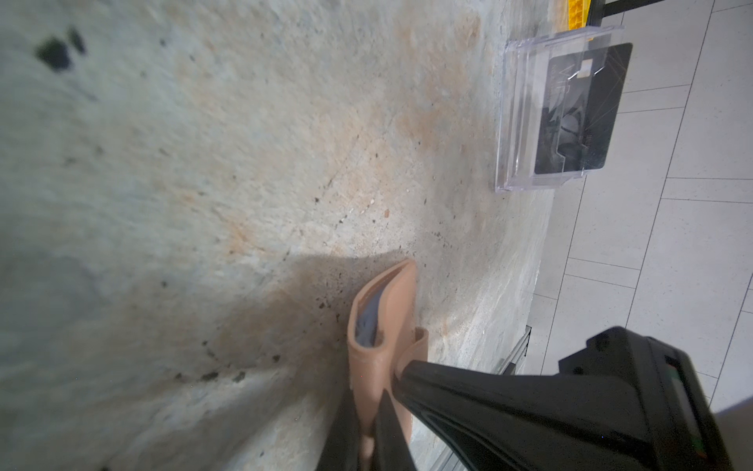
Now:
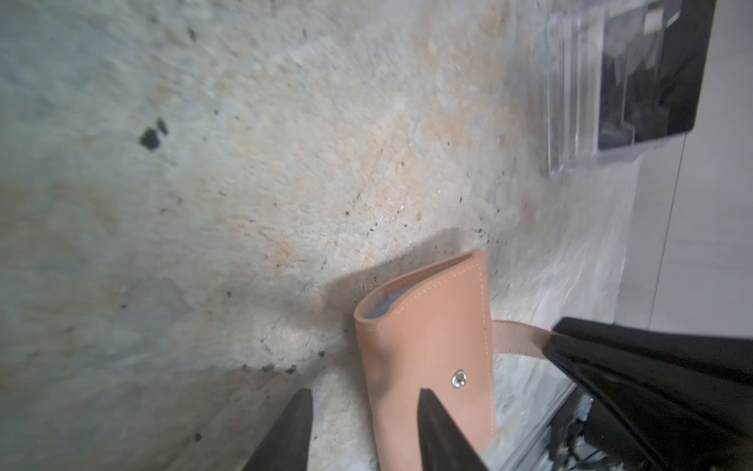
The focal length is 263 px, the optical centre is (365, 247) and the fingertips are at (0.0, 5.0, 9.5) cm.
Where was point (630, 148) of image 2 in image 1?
[559, 175]
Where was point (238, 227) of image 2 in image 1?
[183, 198]
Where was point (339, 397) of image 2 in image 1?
[292, 406]
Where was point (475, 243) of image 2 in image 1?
[434, 246]
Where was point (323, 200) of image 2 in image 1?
[292, 181]
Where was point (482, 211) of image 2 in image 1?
[441, 215]
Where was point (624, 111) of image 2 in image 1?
[558, 143]
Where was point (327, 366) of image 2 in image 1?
[281, 371]
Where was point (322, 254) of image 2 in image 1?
[286, 244]
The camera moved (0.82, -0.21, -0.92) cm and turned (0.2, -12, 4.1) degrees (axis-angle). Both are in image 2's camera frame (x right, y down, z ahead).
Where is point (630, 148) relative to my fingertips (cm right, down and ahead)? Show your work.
Same point in image 1: (559, 175)
Lens distortion: small
With the camera's turn undone = (559, 175) rotated by (-0.2, 12, -4.1) degrees = (653, 142)
Shift in x = 653 - 630 = 23 px
Pixels from centre = 653 - 365 = 288 px
Depth = (focal length · move right - pixels from centre · move ahead) / shift = (263 · 0.82 - 288 · (-0.92)) / 23 = (215.66 - (-264.96)) / 23 = 480.62 / 23 = 20.9 cm
Right of the camera ≈ 21.1 cm
Down from the camera ≈ -7.5 cm
From the fingertips = (right, down, depth) - fingertips = (21.1, -7.5, 20.9) - (0.0, 5.0, 9.5) = (21.1, -12.5, 11.4) cm
Between the fingers? no
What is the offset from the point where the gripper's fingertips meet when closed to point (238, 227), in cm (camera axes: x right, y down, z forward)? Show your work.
Same point in image 1: (183, 198)
Lens distortion: small
With the camera's turn undone = (183, 198) rotated by (-0.2, 12, -4.1) degrees = (253, 214)
Shift in x = 253 - 238 = 15 px
Pixels from centre = 253 - 365 = -112 px
Depth = (focal length · move right - pixels from centre · move ahead) / shift = (263 · 0.82 - (-112) · (-0.92)) / 15 = (215.66 - 103.04) / 15 = 112.62 / 15 = 7.5 cm
Right of the camera = (x - centre x) · depth / focal length = (238 - 365) · 7.5 / 263 = -3.6 cm
Down from the camera = (y - centre y) · depth / focal length = (227 - 247) · 7.5 / 263 = -0.6 cm
From the fingertips = (right, down, depth) - fingertips = (-3.6, -0.6, 7.5) - (0.0, 5.0, 9.5) = (-3.6, -5.6, -2.0) cm
Between the fingers? no
